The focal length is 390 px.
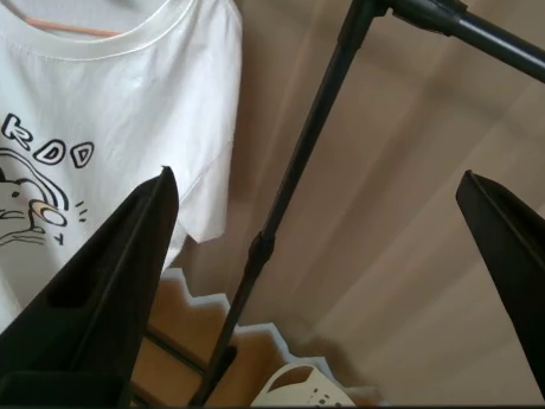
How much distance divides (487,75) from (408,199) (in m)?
0.27

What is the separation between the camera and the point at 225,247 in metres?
1.15

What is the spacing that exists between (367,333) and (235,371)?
45.2 centimetres

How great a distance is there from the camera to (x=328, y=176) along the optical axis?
798mm

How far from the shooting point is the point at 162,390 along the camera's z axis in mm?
1106

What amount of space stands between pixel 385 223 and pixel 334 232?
5.27 inches

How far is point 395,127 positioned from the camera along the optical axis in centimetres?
66.1

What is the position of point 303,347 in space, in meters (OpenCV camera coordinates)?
(0.107, 0.485, 1.287)

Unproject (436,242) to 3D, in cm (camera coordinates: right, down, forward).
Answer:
(33.6, 7.8, 76.5)

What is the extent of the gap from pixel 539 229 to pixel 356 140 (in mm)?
624

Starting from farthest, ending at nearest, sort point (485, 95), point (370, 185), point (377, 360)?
point (377, 360) > point (370, 185) > point (485, 95)

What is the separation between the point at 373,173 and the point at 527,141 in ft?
0.87

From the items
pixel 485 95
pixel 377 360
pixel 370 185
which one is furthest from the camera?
pixel 377 360

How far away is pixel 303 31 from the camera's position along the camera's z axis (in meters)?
0.64

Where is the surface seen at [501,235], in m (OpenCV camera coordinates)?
(0.077, 0.010, 0.123)

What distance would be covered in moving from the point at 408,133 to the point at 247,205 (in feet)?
1.56

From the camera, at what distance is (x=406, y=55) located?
0.58 metres

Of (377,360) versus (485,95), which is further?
(377,360)

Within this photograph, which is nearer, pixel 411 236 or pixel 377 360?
pixel 411 236

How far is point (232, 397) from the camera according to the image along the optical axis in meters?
1.17

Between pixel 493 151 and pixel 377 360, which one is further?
pixel 377 360

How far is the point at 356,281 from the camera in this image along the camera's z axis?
3.144ft

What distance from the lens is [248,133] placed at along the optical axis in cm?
84.4
